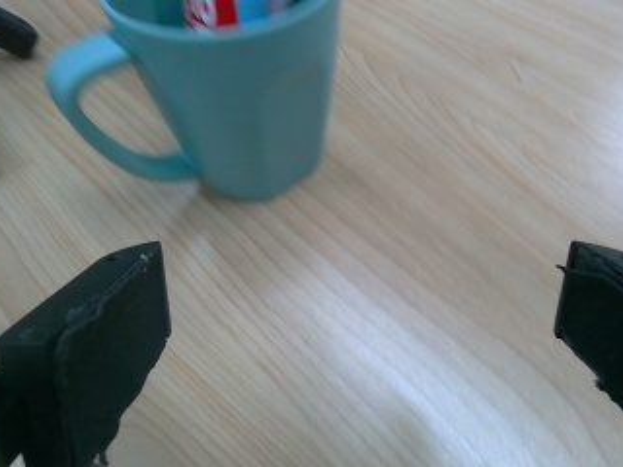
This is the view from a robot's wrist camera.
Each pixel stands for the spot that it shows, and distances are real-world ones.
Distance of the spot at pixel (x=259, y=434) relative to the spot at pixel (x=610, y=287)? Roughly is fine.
14 centimeters
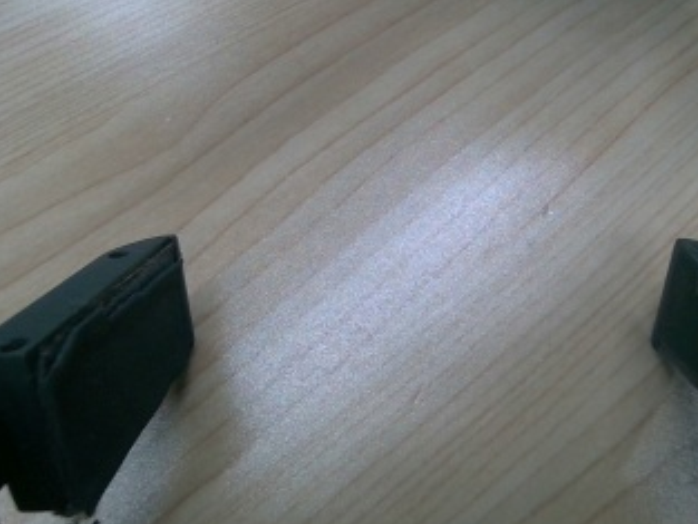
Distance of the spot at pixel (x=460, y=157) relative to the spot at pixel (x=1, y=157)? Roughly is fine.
11 centimeters
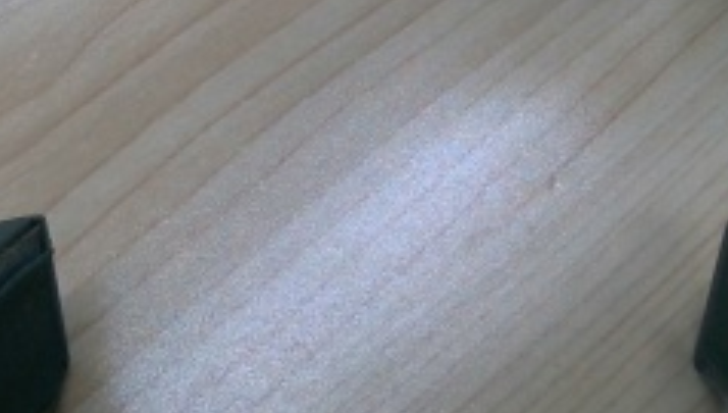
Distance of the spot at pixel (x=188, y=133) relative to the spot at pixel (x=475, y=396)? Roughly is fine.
6 centimeters
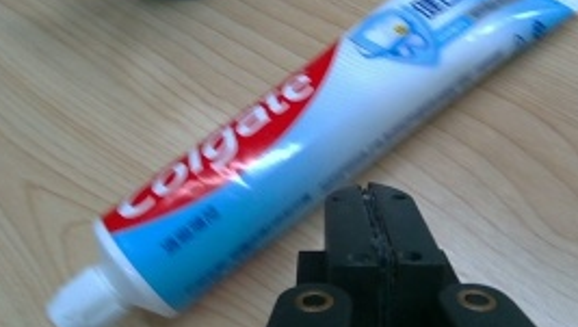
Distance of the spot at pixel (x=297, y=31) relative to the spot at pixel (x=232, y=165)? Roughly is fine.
9 centimeters
